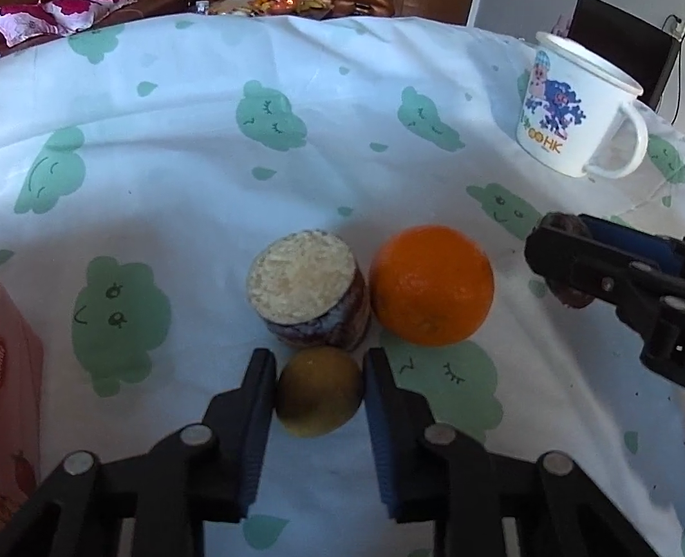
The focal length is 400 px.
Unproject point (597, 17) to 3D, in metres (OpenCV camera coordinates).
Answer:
(1.140, -1.107, 1.156)

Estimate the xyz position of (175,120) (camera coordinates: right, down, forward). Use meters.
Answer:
(-0.105, -0.100, 0.220)

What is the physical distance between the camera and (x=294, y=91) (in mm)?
254

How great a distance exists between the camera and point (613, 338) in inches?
6.69

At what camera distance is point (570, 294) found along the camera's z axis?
0.454 ft

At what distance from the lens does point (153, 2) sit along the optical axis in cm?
204.7

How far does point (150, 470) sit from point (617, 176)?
0.33 meters

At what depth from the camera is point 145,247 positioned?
0.16m

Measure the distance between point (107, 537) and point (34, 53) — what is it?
29.9 centimetres

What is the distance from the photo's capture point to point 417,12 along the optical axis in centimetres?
332.5

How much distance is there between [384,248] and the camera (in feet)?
0.46

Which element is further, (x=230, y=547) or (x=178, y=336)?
(x=178, y=336)

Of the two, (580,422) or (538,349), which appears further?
(538,349)

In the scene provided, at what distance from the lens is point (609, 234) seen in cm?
14.6

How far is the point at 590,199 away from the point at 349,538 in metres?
0.28

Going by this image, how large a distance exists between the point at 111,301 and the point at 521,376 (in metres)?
0.17

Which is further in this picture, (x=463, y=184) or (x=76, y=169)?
(x=463, y=184)

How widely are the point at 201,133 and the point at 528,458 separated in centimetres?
24.2

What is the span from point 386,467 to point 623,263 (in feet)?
0.32

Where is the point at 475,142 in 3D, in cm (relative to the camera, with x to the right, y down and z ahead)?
(10.4, -10.4, 28.0)

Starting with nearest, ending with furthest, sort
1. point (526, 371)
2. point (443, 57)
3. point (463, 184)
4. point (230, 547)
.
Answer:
point (230, 547) → point (526, 371) → point (463, 184) → point (443, 57)

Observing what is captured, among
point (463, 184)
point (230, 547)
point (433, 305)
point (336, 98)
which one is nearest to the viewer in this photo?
point (230, 547)

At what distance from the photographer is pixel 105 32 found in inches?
7.94
